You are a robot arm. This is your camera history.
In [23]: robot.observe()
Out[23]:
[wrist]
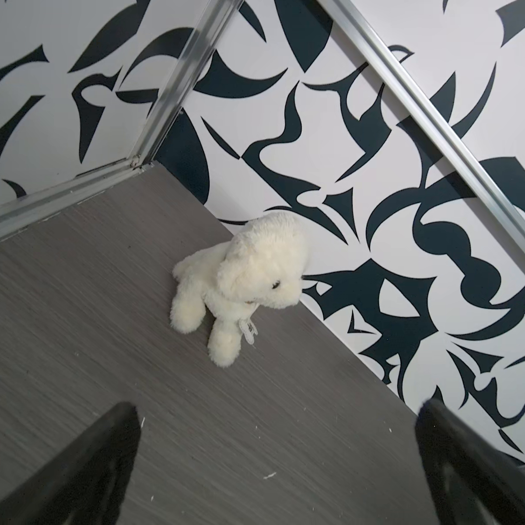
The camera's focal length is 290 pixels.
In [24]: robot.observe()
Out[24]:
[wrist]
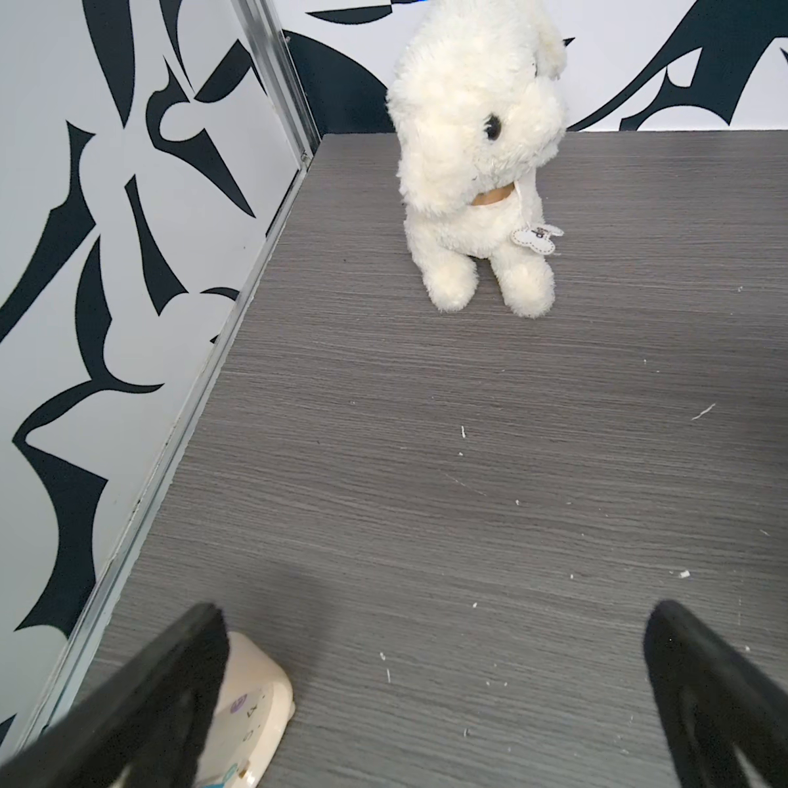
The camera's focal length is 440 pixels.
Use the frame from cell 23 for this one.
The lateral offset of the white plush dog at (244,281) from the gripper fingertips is 3 cm left.
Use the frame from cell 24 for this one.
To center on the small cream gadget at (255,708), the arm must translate left.
